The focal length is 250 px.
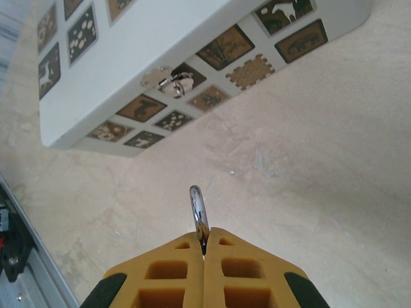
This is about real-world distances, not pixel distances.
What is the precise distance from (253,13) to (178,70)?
0.052 metres

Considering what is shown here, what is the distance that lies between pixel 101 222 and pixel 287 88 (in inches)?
9.09

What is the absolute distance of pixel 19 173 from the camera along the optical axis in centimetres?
42.5

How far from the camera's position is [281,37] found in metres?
0.150

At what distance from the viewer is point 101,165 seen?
0.292m

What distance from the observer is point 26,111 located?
0.450 m

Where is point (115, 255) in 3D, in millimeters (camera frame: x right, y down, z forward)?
(-90, 104, 255)

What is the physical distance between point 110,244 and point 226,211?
0.475 feet

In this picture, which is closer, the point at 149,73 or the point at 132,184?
the point at 149,73

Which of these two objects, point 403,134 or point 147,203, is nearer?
point 403,134

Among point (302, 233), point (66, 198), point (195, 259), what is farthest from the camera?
point (66, 198)

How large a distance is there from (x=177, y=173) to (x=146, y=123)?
5.1 cm

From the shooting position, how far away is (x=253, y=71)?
0.579ft

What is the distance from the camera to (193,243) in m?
0.082

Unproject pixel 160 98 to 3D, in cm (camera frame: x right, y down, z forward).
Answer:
(-3.0, -3.8, 17.7)

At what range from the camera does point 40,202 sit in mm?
365

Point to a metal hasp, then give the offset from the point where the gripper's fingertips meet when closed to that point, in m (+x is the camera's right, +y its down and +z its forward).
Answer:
[168,80], offset (-0.023, -0.079, 0.066)

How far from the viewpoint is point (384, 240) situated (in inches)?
5.31
